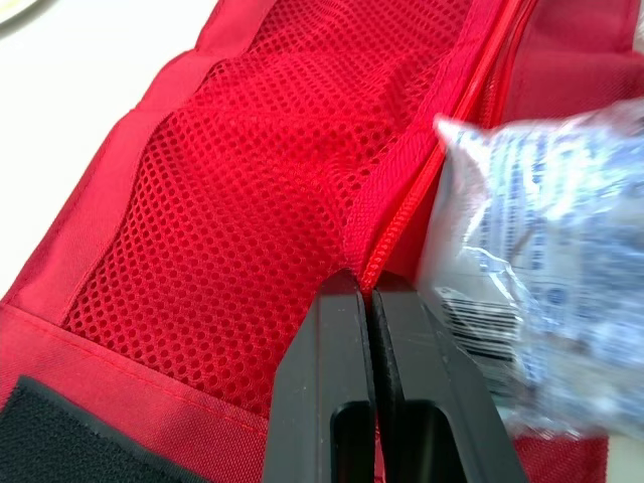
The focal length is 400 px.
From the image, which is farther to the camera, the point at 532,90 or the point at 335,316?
the point at 532,90

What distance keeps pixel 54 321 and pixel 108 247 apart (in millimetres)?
29

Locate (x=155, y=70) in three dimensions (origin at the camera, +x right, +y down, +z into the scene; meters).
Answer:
(-0.083, -0.084, 0.192)

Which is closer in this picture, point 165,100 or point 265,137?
point 265,137

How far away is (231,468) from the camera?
9.6 cm

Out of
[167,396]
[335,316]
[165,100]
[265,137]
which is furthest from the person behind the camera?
[165,100]

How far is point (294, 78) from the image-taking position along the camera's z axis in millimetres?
145

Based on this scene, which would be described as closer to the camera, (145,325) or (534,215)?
(534,215)

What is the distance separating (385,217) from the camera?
8.9cm

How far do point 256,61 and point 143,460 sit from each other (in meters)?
0.143

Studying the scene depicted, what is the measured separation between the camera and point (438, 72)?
121mm

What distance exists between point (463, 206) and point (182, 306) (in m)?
0.082

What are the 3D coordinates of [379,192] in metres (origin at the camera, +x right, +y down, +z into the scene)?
(0.013, -0.012, 0.095)

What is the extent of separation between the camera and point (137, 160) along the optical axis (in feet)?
0.481

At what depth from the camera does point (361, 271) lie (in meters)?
0.084

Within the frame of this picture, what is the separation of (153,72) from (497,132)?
170 millimetres

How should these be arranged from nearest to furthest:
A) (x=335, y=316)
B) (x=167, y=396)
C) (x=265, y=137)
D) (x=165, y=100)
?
(x=335, y=316)
(x=167, y=396)
(x=265, y=137)
(x=165, y=100)

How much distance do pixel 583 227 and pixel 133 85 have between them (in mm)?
198

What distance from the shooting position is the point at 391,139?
0.113 meters

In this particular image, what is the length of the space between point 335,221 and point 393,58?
0.063 meters

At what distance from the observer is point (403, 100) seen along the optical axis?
121 mm

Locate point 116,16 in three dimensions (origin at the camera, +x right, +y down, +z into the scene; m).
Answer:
(-0.128, -0.138, 0.241)

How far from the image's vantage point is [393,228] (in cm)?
8.7
